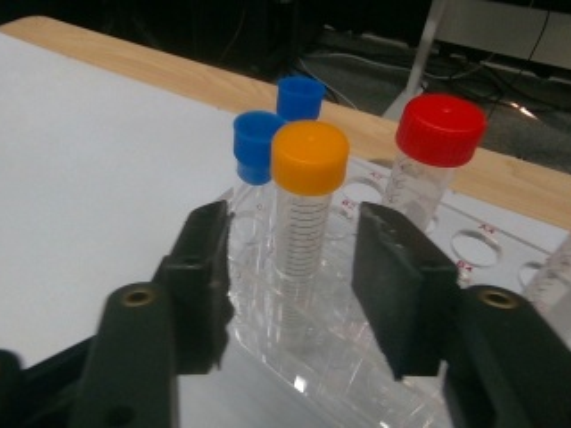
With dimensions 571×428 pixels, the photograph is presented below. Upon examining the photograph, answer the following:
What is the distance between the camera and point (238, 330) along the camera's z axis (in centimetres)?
18.4

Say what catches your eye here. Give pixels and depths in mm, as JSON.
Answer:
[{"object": "orange-capped tube", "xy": [306, 222], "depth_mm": 116}]

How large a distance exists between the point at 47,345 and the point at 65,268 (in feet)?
0.154

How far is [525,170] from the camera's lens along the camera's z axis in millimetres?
334

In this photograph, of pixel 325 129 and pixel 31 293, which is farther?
pixel 31 293

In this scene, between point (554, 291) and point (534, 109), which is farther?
point (534, 109)

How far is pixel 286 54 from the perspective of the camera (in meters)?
1.618

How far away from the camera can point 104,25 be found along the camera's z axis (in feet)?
4.493

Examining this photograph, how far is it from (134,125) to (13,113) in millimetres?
112

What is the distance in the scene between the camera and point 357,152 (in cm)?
33.8

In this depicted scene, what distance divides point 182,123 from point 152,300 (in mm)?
277

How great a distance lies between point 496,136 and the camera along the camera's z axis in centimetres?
146.2

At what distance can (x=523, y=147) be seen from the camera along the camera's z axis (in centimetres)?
142.3

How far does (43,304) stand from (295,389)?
5.41 inches

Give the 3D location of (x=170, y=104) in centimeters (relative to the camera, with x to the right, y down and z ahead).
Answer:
(-10.3, -9.9, 34.1)

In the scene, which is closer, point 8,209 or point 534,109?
point 8,209

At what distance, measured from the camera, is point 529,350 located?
0.058 meters

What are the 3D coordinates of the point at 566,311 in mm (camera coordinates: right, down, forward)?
(75, 26, 110)
